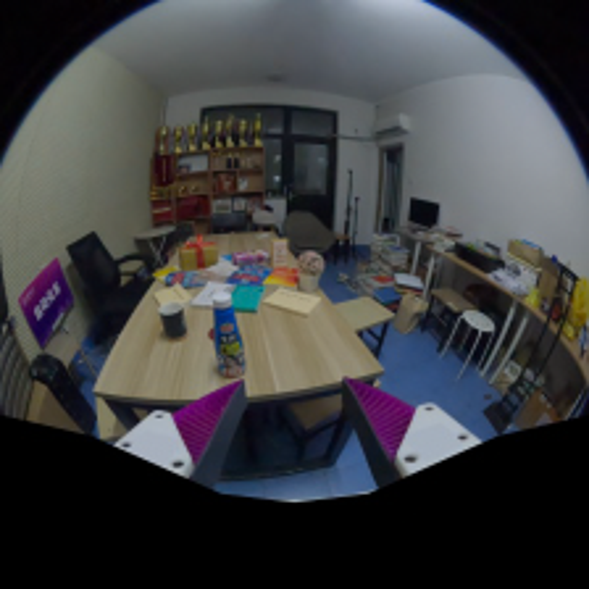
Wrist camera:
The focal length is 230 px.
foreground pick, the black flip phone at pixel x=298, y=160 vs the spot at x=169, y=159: No black flip phone in this image.
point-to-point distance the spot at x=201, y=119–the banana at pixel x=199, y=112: Not visible.
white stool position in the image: x=477, y=322
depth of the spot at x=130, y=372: 47 centimeters.
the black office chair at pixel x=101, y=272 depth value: 133 centimeters.
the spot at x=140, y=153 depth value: 215 centimeters.
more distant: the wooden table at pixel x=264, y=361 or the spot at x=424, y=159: The spot at x=424, y=159.
